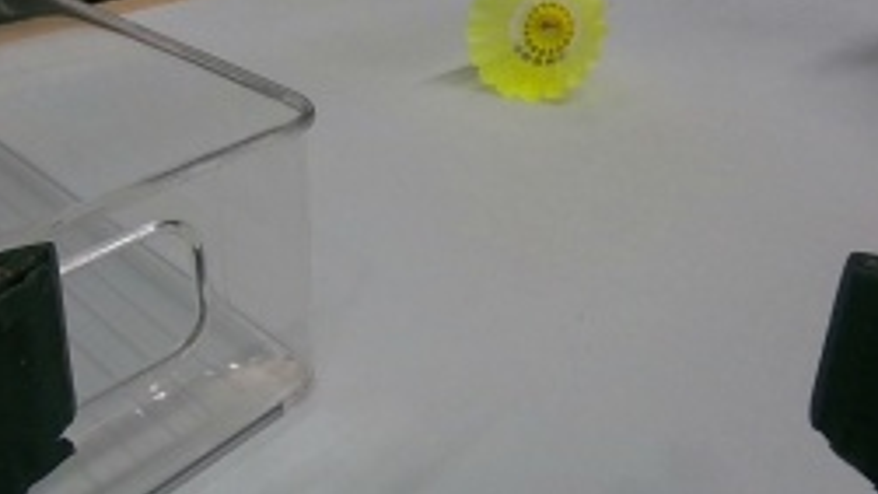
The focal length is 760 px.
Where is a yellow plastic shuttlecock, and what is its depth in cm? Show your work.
Pixel: (536, 19)
Edge pixels: (466, 29), (603, 29)
Size in pixels = 603 - 466 = 137 px
Real size ~ 6.3 cm
Distance = focal length * real size / size in pixels = 760 * 6.3 / 137 = 34.9 cm
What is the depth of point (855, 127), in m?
0.346
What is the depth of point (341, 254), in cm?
25.4
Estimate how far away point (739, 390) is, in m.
0.206
